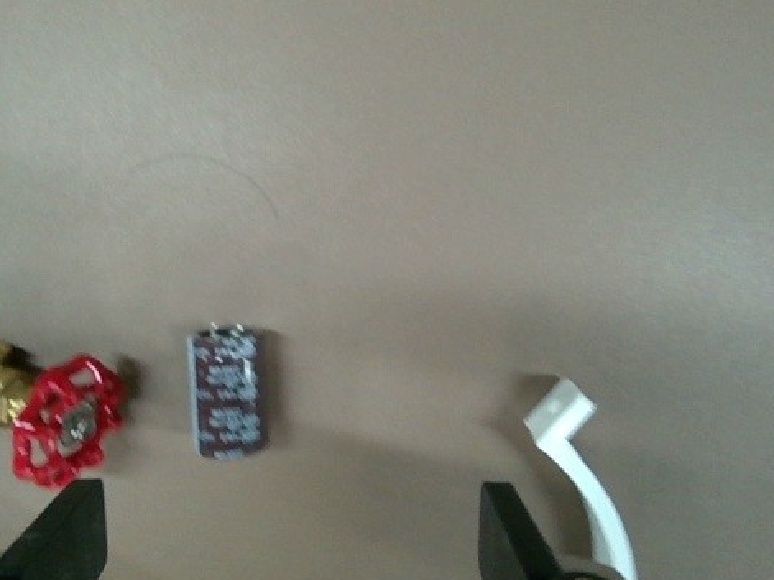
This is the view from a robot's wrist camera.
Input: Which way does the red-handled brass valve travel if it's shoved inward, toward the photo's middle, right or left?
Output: Right.
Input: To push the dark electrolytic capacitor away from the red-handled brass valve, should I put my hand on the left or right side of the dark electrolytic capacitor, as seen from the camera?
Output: Left.
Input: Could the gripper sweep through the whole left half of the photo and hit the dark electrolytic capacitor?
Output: Yes.
